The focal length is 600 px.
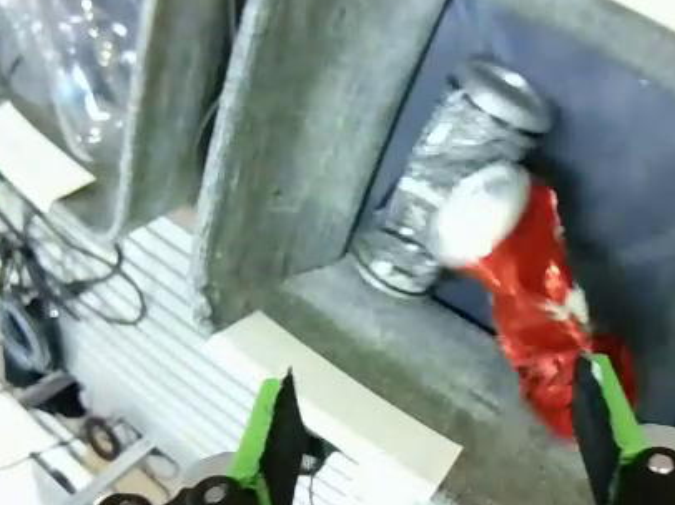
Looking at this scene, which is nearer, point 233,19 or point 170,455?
point 233,19

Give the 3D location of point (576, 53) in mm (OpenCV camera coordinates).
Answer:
(109, -93, 255)

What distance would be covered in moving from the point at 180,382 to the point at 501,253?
37.8 centimetres

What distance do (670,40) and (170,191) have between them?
27.1 centimetres

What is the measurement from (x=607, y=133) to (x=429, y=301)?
0.134 m

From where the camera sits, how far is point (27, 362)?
0.667 m

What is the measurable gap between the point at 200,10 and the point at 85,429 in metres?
0.567

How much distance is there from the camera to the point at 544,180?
283 millimetres

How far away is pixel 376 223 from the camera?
0.330m

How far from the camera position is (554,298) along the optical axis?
0.810 feet

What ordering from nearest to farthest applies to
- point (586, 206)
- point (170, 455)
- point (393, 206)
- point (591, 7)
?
point (591, 7)
point (586, 206)
point (393, 206)
point (170, 455)

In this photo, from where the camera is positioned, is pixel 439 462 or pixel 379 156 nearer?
pixel 439 462

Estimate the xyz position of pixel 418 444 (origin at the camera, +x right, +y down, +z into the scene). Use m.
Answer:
(0.036, 0.089, 0.270)

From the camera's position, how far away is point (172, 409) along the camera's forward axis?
1.844 feet

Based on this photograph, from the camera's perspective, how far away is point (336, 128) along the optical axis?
1.007 feet

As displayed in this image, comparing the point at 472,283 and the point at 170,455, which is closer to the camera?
the point at 472,283

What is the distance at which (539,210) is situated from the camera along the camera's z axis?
10.01 inches

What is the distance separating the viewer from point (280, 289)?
13.31 inches

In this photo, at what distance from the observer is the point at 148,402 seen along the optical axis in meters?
0.584

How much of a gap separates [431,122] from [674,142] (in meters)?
0.116

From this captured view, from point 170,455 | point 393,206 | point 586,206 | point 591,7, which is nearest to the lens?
point 591,7

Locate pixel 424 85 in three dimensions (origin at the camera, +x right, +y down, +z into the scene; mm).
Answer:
(43, -86, 299)

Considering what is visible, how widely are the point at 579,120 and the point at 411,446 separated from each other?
173mm
